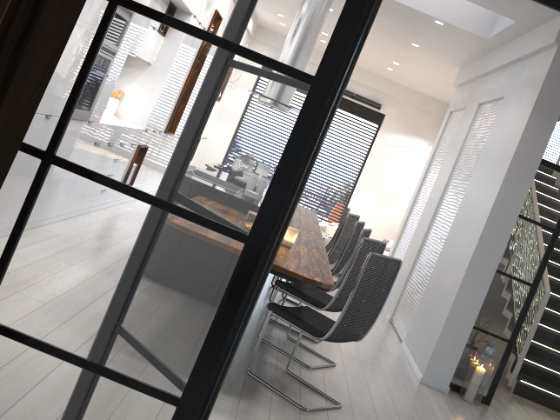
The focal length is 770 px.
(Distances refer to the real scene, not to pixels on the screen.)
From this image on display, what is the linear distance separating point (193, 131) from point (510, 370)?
21.5 ft

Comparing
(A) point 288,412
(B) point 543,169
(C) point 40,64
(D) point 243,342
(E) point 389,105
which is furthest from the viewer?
(E) point 389,105

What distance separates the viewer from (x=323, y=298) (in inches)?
232

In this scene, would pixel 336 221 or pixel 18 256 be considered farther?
pixel 336 221

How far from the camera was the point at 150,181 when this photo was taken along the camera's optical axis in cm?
232

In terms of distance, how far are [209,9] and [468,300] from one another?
15.7ft

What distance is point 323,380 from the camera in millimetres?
5457

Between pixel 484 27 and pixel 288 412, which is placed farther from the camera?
pixel 484 27

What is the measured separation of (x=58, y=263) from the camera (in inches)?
92.4

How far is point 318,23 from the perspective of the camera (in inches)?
89.4

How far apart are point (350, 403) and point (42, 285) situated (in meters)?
3.24

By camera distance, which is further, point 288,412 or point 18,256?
point 288,412

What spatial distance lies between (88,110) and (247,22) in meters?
0.54

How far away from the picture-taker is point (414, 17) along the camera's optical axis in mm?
8721

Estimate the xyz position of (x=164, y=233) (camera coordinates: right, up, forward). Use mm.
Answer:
(-342, -68, 2331)

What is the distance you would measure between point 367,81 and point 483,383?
8.97 meters

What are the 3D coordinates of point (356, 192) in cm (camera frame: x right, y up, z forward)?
(148, 34, 1484)

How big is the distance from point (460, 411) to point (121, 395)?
14.3 ft

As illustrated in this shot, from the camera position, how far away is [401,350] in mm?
7555

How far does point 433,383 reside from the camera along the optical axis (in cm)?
656

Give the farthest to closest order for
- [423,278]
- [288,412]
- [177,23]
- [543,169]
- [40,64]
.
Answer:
[423,278] > [543,169] > [288,412] > [177,23] > [40,64]

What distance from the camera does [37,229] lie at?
7.68 feet

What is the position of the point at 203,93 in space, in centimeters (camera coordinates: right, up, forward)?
(-23, 35, 230)
